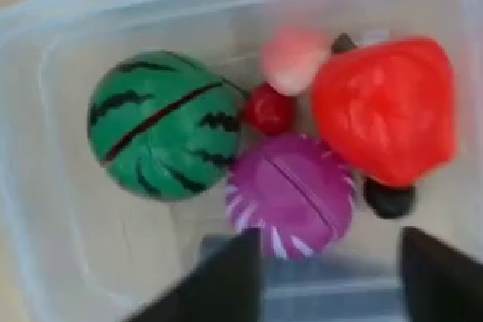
The green striped ball at pixel (164, 124) doesn't move. Which way, right or left, does the magenta striped ball at pixel (293, 196) need to travel in the image to reach it? left
which way vertically in the image should the gripper go to back away from the green striped ball at pixel (164, 124), down or up? down
If we drive the gripper forward 4.8 cm, do the fingertips go past the point where they'd be even with the magenta striped ball at pixel (293, 196)? Reply YES or NO. NO
To be placed on the green striped ball at pixel (164, 124), does the magenta striped ball at pixel (293, 196) have to go down or up in the frame? up
